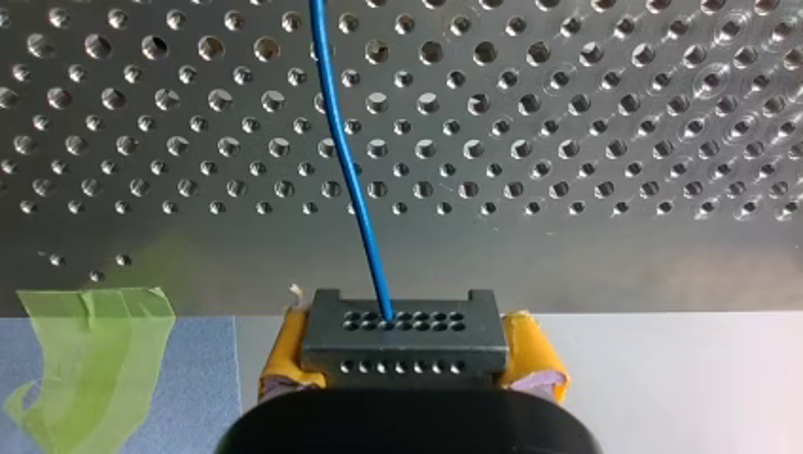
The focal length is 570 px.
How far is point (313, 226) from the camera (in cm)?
26.0
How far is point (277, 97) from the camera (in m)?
0.225
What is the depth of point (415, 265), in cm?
27.7
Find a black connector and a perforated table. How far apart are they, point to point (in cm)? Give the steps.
Black connector: pixel (402, 331), depth ≈ 11.9 cm
Perforated table: pixel (586, 142), depth ≈ 23.9 cm
Offset in the image plane ≈ 9.7 cm
Depth offset = 23.9 - 11.9 = 12.0 cm
Distance = sqrt(offset in the image plane^2 + depth offset^2) = sqrt(9.7^2 + 12.0^2) = 15.4 cm
